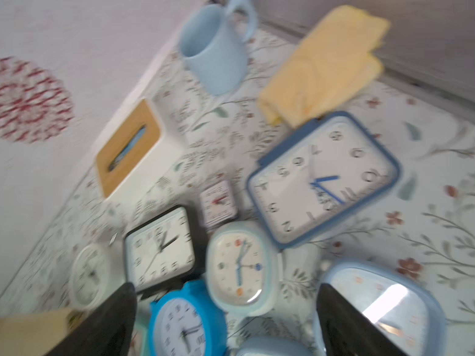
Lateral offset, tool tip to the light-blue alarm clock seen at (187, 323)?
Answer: It's 55 mm left.
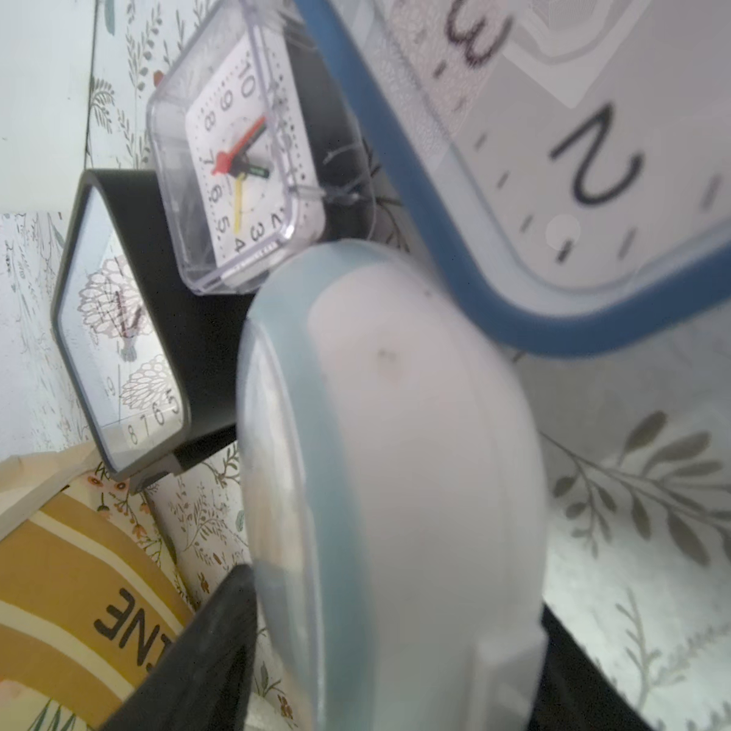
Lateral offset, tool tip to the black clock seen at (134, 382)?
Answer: It's 117 mm left.
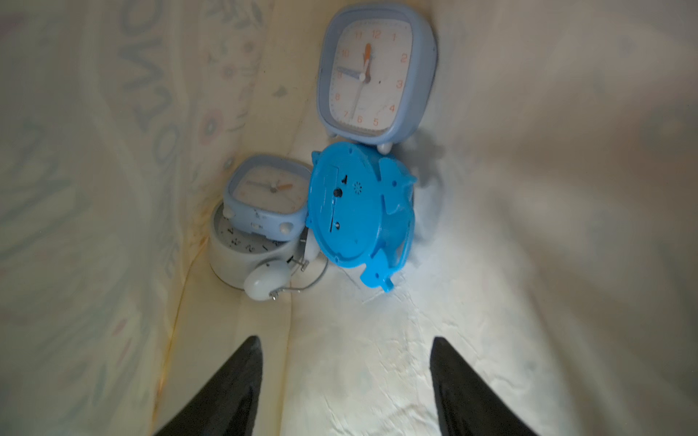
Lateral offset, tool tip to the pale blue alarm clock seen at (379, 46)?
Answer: It's 24 mm right.
